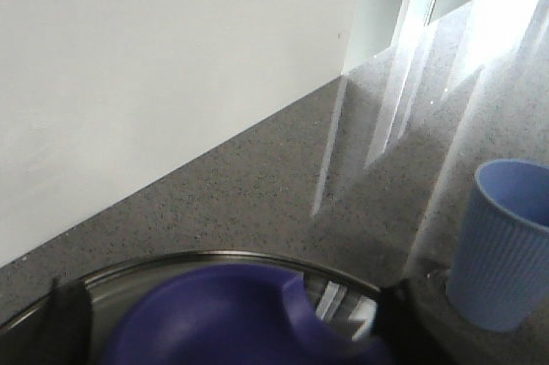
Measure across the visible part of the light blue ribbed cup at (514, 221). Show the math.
Actual size ≈ 12.9 cm
Edge pixels: (488, 329), (530, 162)
Apparent size = √((530 - 488)² + (329 - 162)²) = 172 px
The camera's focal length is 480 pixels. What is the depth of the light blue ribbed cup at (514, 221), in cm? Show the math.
Distance from the camera = focal length × actual size / apparent size = 480 × 12.9 / 172 = 36.0 cm
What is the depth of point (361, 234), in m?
0.450
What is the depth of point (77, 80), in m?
0.344
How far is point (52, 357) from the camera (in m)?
0.090
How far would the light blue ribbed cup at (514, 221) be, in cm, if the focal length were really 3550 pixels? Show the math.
Distance from the camera = focal length × actual size / apparent size = 3550 × 12.9 / 172 = 266.2 cm
